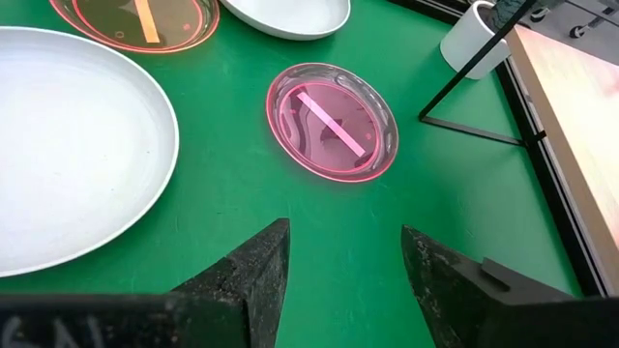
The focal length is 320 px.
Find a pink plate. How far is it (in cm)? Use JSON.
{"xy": [332, 120], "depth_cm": 35.1}
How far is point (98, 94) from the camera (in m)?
0.263
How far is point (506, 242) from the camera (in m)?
0.367
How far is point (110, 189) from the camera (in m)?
0.237
